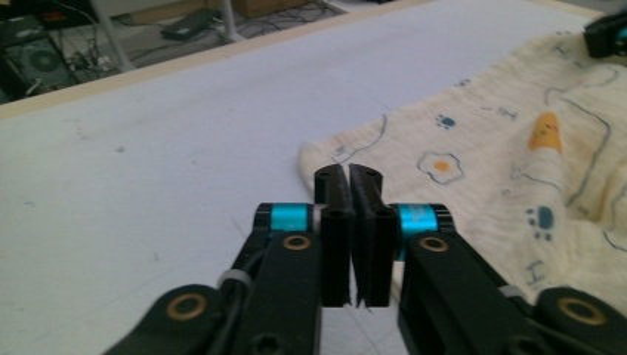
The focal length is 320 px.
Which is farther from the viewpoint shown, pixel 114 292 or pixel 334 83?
pixel 334 83

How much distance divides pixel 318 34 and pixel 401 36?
0.310 feet

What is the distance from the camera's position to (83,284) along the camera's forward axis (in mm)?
151

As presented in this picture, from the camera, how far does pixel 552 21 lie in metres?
0.403

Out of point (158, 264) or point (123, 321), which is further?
point (158, 264)

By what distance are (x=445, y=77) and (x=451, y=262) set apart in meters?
0.268

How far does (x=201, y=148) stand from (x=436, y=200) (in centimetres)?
15.7

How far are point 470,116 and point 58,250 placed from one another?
0.281 metres

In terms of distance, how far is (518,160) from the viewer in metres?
0.203

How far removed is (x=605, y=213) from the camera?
0.167 m

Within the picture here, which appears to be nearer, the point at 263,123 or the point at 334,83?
the point at 263,123

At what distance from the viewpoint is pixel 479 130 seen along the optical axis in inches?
9.20

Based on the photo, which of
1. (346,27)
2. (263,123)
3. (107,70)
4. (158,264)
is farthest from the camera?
(107,70)

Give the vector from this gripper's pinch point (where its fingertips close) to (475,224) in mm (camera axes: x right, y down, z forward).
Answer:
(76, 19, 57)

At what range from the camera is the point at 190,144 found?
22.5 cm

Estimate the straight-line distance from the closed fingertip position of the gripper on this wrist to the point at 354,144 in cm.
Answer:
11.6

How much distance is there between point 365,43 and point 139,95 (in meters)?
0.232

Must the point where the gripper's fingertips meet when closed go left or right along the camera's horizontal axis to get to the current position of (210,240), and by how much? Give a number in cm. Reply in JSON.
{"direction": "left", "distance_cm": 6.4}

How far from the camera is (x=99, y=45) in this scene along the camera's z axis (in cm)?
170.9

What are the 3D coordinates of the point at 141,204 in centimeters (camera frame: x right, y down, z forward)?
(-10.0, 1.7, 18.6)

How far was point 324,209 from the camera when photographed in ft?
0.267

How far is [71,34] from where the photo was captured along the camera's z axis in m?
1.772

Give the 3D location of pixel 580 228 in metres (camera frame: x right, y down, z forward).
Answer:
(0.139, 0.027, 0.164)

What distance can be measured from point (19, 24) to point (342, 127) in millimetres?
1642

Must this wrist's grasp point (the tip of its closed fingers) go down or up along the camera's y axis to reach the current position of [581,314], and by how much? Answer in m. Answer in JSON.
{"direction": "down", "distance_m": 0.016}

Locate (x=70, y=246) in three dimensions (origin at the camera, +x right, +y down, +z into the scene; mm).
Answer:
(-127, 37, 166)

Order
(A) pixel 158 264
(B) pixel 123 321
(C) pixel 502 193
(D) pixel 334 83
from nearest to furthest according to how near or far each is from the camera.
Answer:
(B) pixel 123 321
(A) pixel 158 264
(C) pixel 502 193
(D) pixel 334 83
